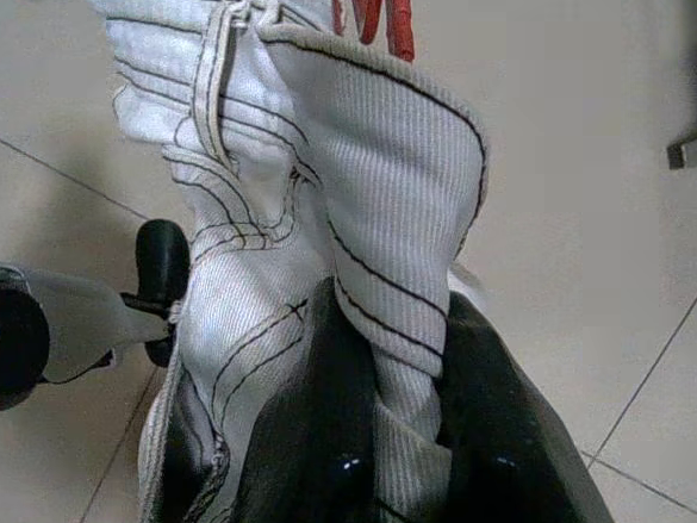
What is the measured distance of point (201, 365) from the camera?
11.1 cm

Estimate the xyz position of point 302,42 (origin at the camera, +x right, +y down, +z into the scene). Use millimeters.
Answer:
(-6, -31, 67)

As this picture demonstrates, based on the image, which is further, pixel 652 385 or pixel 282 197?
pixel 652 385

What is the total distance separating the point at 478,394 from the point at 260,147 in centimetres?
8.6

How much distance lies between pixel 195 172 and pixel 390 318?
3.43 inches

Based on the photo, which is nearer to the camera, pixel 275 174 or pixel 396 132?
pixel 396 132

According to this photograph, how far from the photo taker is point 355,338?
0.066 m

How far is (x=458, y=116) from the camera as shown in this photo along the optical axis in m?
0.061

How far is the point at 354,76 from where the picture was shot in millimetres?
62

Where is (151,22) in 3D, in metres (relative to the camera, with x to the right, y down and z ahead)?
(-0.052, -0.064, 0.128)

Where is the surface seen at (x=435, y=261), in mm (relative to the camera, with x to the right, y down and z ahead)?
(12, 0, 64)

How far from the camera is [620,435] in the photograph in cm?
66.4

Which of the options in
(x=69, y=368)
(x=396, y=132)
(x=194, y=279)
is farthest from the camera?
(x=69, y=368)

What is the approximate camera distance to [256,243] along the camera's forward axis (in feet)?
0.397

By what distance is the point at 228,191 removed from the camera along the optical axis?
0.416ft

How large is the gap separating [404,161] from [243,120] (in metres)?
0.072

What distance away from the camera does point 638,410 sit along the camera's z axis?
0.661m

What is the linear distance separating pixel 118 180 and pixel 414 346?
2.116 ft

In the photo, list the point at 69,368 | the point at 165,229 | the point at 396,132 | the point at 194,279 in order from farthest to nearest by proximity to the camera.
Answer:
the point at 165,229 > the point at 69,368 > the point at 194,279 > the point at 396,132

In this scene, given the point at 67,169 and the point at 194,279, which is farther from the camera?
the point at 67,169

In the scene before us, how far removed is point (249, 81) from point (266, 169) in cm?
2.1

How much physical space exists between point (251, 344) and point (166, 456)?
0.035 m

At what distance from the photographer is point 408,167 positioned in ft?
0.201
